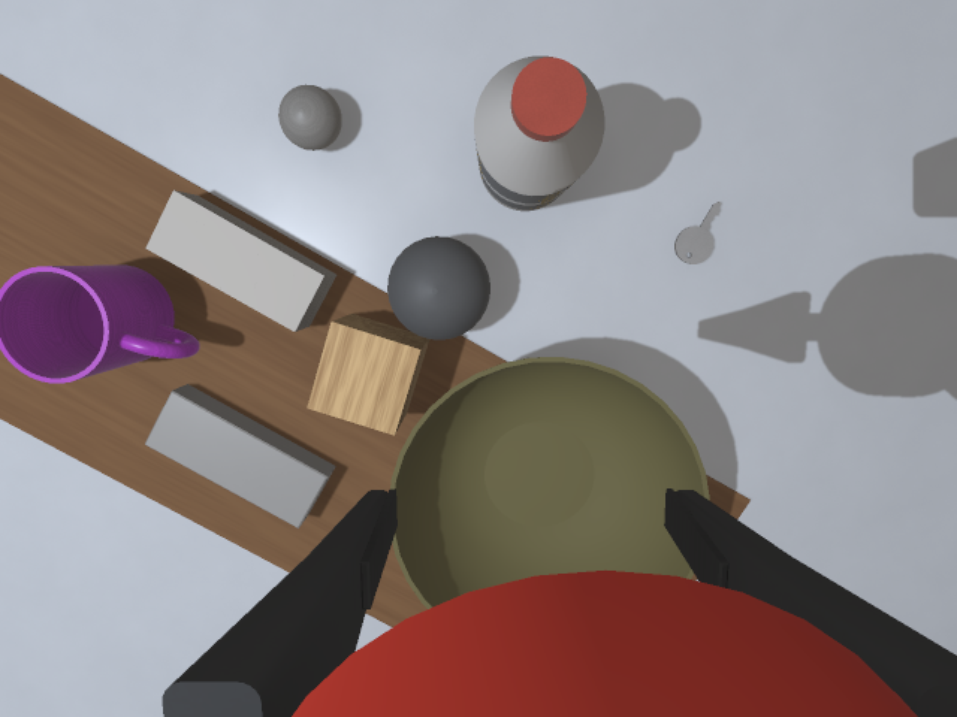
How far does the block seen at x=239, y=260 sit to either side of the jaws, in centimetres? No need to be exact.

It's 17 centimetres left.

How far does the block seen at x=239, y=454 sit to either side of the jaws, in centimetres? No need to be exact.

It's 18 centimetres left.

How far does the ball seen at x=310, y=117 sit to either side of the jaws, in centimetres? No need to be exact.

It's 12 centimetres left.

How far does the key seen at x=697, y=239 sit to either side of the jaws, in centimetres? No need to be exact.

It's 13 centimetres right.

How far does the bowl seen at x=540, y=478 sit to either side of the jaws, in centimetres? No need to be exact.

It's 3 centimetres right.

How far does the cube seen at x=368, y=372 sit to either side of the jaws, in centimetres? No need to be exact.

It's 8 centimetres left.

